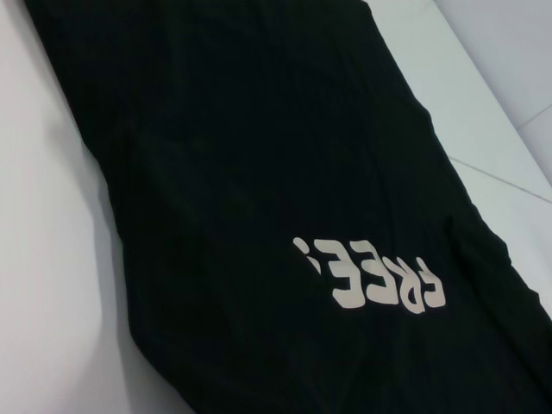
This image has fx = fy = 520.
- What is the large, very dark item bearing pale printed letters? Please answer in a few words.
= A piece of dark clothing, likely a shirt
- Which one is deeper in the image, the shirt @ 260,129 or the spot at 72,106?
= shirt @ 260,129
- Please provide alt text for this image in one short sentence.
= A dark garment with pale lettering lies on a white surface.
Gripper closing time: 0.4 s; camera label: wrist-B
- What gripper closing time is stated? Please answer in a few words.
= 0.4 s
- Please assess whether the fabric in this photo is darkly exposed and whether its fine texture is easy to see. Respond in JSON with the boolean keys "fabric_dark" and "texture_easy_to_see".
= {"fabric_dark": true, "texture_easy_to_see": false}
